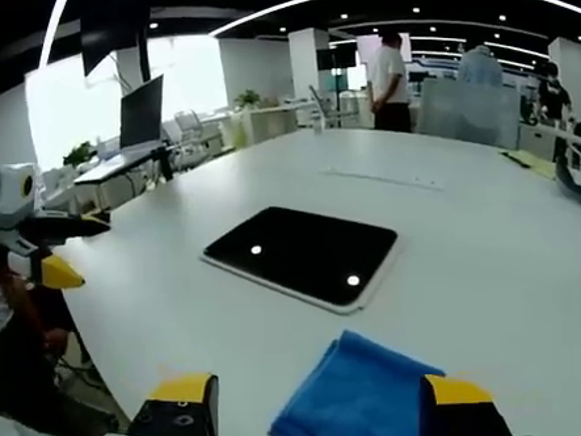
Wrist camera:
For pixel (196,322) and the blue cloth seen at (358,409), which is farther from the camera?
pixel (196,322)
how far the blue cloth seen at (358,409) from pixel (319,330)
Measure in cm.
9.1
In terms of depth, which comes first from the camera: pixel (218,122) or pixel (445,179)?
pixel (445,179)
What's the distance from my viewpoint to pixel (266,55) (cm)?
566.2
